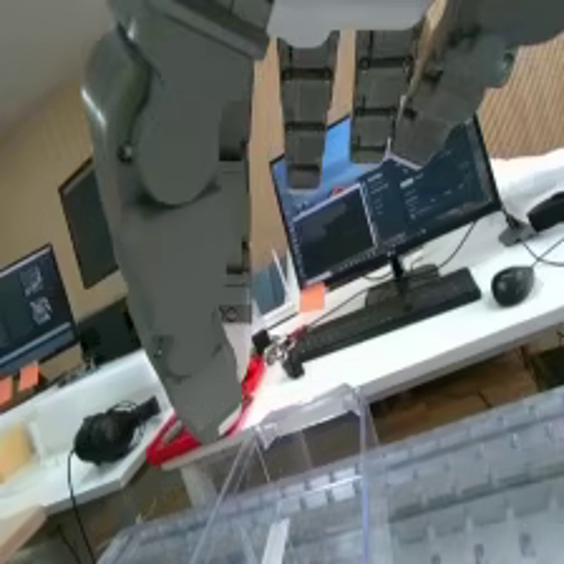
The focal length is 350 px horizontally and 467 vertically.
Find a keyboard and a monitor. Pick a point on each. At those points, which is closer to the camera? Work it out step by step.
Keyboard: pixel (441, 295), depth ≈ 73.7 cm
Monitor: pixel (341, 230), depth ≈ 97.6 cm
Comparison: 73.7 < 97.6
Answer: keyboard
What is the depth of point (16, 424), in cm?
110.4
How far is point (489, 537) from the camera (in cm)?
21.6
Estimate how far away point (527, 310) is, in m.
0.559
